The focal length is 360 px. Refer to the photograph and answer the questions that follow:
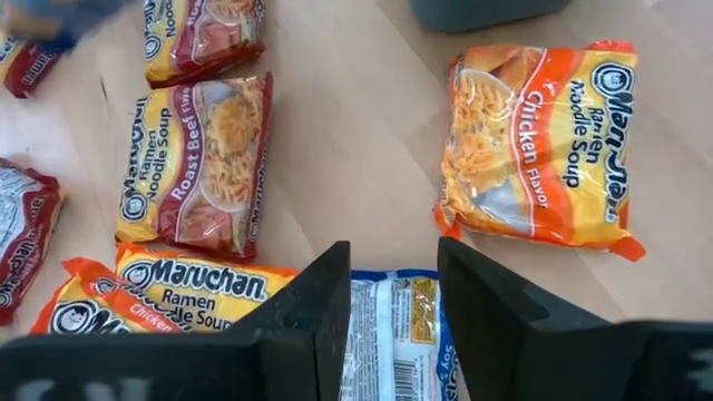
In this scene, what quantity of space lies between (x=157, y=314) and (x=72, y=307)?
4.0 centimetres

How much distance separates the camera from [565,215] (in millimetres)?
197

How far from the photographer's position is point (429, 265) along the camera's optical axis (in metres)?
0.235

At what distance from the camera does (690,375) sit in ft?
0.117

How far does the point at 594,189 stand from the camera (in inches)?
7.71

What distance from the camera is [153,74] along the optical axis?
0.282 metres

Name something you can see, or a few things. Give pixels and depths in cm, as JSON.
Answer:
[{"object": "blue-silver packet", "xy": [392, 323], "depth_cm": 20.1}, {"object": "maroon roast-beef packet", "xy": [201, 167], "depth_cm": 24.7}, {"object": "orange chicken-flavor packet", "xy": [539, 145], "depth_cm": 20.4}]

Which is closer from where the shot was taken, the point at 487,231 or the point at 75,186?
the point at 487,231

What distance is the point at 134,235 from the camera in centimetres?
25.1

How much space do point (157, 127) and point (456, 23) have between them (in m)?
0.226

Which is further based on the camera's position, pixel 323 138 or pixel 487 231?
pixel 323 138

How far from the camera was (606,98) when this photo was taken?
8.19 inches

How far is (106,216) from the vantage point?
0.293 metres

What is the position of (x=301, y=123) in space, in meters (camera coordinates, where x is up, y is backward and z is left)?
(0.060, -0.278, 0.042)

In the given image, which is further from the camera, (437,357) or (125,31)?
(125,31)

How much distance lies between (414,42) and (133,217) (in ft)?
0.794

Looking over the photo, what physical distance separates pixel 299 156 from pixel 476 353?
0.710 feet

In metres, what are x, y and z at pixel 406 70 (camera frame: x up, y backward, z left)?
(0.098, -0.272, -0.038)
